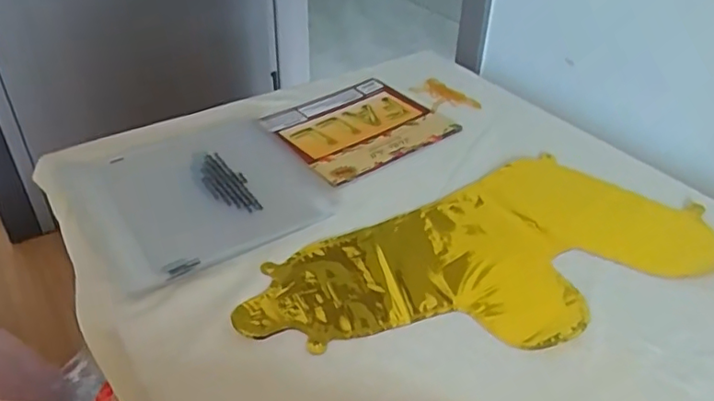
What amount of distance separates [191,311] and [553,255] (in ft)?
1.047

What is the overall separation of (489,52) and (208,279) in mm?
743

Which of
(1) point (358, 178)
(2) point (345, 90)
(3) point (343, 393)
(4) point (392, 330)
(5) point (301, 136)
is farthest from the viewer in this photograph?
(2) point (345, 90)

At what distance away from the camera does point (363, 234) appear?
0.553m

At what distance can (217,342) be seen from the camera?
1.463 feet

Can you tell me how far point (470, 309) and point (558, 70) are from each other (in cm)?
72.2

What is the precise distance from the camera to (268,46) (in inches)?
86.71

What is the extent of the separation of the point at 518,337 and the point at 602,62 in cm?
76.5

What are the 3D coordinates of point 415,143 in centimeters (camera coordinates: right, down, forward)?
(6.9, -6.7, 69.1)

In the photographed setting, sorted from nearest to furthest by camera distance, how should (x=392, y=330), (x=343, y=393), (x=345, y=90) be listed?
(x=343, y=393), (x=392, y=330), (x=345, y=90)

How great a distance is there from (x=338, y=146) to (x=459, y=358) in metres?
0.319

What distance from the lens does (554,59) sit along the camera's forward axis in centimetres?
105.3

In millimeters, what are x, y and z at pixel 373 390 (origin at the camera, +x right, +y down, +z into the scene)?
(11, 134, 413)

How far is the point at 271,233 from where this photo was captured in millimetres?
544

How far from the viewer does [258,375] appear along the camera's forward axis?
428 millimetres

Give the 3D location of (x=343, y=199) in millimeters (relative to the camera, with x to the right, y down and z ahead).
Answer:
(-14, -1, 600)

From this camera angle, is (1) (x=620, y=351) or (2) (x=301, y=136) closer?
(1) (x=620, y=351)

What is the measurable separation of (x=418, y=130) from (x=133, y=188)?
33.2 cm

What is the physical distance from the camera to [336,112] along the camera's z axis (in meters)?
0.746

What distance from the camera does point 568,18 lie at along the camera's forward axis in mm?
1017

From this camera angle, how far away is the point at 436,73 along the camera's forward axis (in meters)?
0.889

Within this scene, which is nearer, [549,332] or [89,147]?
[549,332]

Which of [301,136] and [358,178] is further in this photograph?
[301,136]
